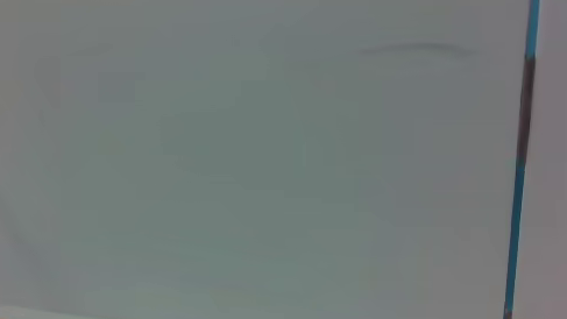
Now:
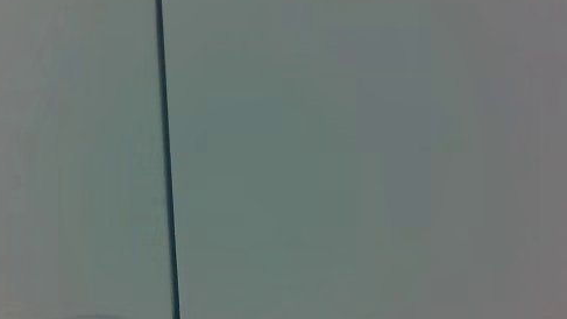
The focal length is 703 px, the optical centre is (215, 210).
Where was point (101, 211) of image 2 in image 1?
out of view
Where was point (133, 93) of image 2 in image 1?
out of view
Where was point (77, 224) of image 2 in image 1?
out of view
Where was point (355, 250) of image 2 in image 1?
out of view
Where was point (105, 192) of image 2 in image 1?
out of view
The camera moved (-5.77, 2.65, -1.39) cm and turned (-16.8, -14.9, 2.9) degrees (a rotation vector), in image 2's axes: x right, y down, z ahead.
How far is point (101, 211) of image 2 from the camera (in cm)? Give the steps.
In image 1: out of view, so can't triangulate
Estimated depth: about 34.7 cm
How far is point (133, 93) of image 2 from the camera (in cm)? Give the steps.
In image 1: out of view, so can't triangulate
Estimated depth: about 35.9 cm
